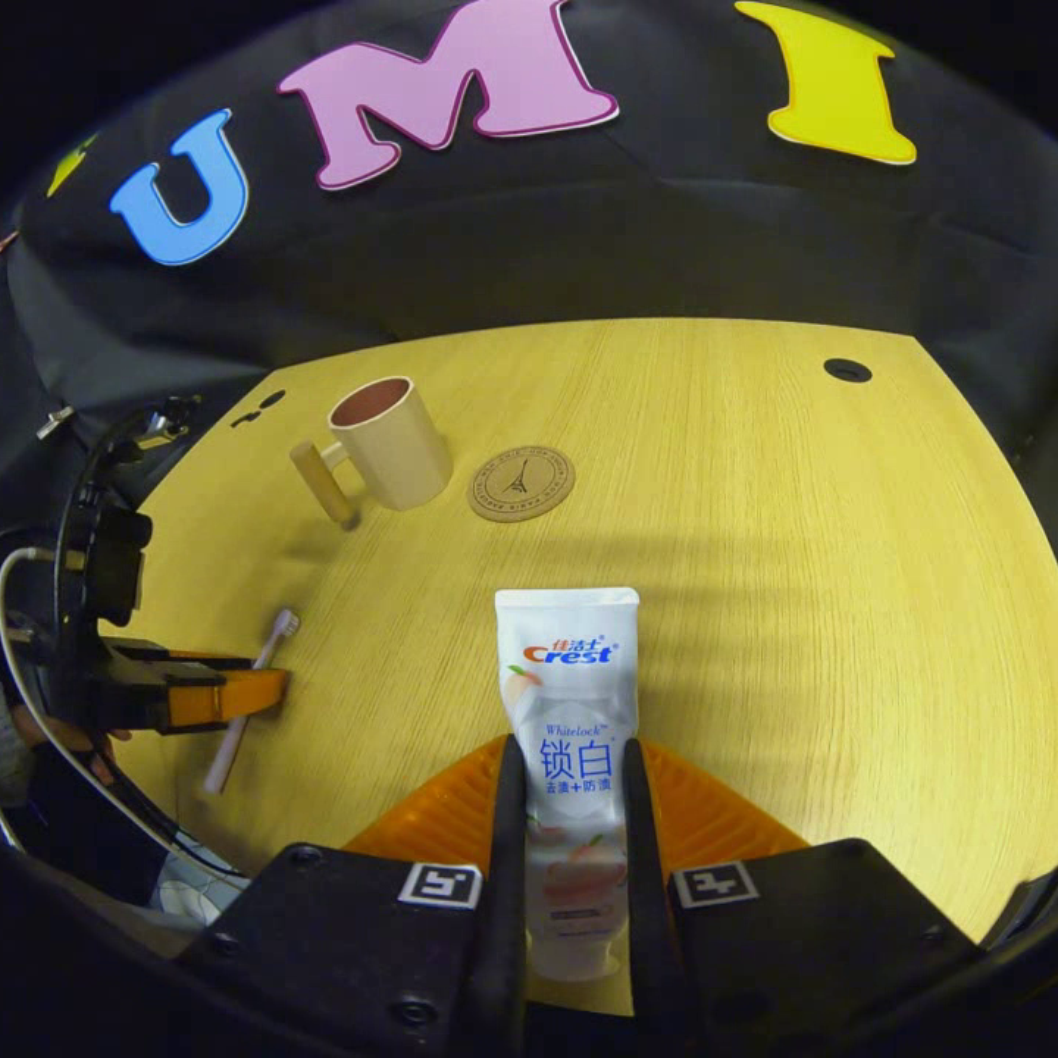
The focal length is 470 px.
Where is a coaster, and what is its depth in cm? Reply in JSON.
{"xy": [525, 479], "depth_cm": 39.6}
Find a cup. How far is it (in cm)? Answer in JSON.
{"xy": [381, 423], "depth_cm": 33.8}
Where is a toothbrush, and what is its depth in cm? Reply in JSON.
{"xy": [282, 619], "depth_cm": 33.1}
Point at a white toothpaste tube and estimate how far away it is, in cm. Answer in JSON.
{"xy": [563, 629], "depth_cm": 13.7}
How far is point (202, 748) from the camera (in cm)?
26.4
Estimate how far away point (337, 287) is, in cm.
53.8
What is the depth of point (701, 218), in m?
0.401
